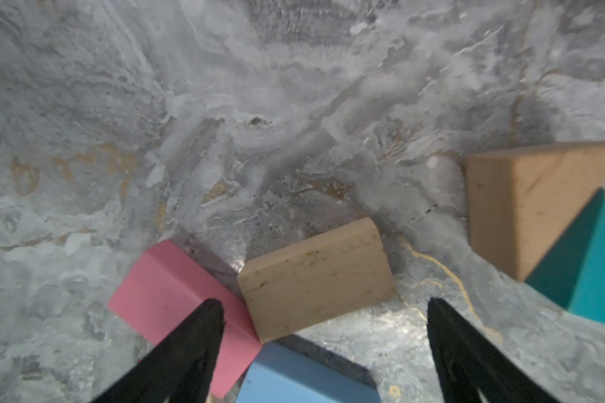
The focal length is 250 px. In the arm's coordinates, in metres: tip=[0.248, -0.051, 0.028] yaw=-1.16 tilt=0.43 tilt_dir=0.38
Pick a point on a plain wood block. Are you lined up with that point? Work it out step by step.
Plain wood block: pixel (313, 278)
Where the gripper would land: (325, 304)
Gap right in the image ≈ -0.005 m
Gap up in the image ≈ 0.011 m
Image right, in the arm's axes = (cos(yaw), sin(yaw)) = (cos(-1.16), sin(-1.16)) = (0.399, -0.917)
Image up, in the arm's axes = (-sin(yaw), cos(yaw)) = (0.917, 0.399)
Move = gap right × image right + gap up × image up = -0.005 × (0.399, -0.917) + 0.011 × (0.917, 0.399) = (0.008, 0.009) m
Goal = tip + move = (0.248, -0.051) + (0.008, 0.009) = (0.256, -0.042) m
Length of the move = √(0.008² + 0.009²) = 0.012 m
Lined up (within 0.02 m)? 0.012 < 0.02, so yes
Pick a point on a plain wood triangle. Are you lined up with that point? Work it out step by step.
Plain wood triangle: pixel (526, 201)
Where the gripper would land: (325, 304)
Gap right in the image ≈ 0.068 m
Gap up in the image ≈ 0.043 m
Image right, in the arm's axes = (cos(yaw), sin(yaw)) = (cos(-1.16), sin(-1.16)) = (0.399, -0.917)
Image up, in the arm's axes = (-sin(yaw), cos(yaw)) = (0.917, 0.399)
Move = gap right × image right + gap up × image up = 0.068 × (0.399, -0.917) + 0.043 × (0.917, 0.399) = (0.067, -0.045) m
Goal = tip + move = (0.248, -0.051) + (0.067, -0.045) = (0.315, -0.096) m
Length of the move = √(0.067² + (-0.045)²) = 0.081 m
Lined up (within 0.02 m)? 0.081 ≥ 0.02, so no
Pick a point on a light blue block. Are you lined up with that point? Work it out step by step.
Light blue block: pixel (301, 379)
Where the gripper would land: (325, 304)
Gap right in the image ≈ -0.010 m
Gap up in the image ≈ -0.031 m
Image right, in the arm's axes = (cos(yaw), sin(yaw)) = (cos(-1.16), sin(-1.16)) = (0.399, -0.917)
Image up, in the arm's axes = (-sin(yaw), cos(yaw)) = (0.917, 0.399)
Move = gap right × image right + gap up × image up = -0.010 × (0.399, -0.917) + (-0.031) × (0.917, 0.399) = (-0.032, -0.003) m
Goal = tip + move = (0.248, -0.051) + (-0.032, -0.003) = (0.216, -0.054) m
Length of the move = √((-0.032)² + (-0.003)²) = 0.032 m
Lined up (within 0.02 m)? 0.032 ≥ 0.02, so no
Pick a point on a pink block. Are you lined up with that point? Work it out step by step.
Pink block: pixel (167, 294)
Where the gripper would land: (325, 304)
Gap right in the image ≈ -0.065 m
Gap up in the image ≈ 0.004 m
Image right, in the arm's axes = (cos(yaw), sin(yaw)) = (cos(-1.16), sin(-1.16)) = (0.399, -0.917)
Image up, in the arm's axes = (-sin(yaw), cos(yaw)) = (0.917, 0.399)
Move = gap right × image right + gap up × image up = -0.065 × (0.399, -0.917) + 0.004 × (0.917, 0.399) = (-0.022, 0.061) m
Goal = tip + move = (0.248, -0.051) + (-0.022, 0.061) = (0.226, 0.010) m
Length of the move = √((-0.022)² + 0.061²) = 0.065 m
Lined up (within 0.02 m)? 0.065 ≥ 0.02, so no
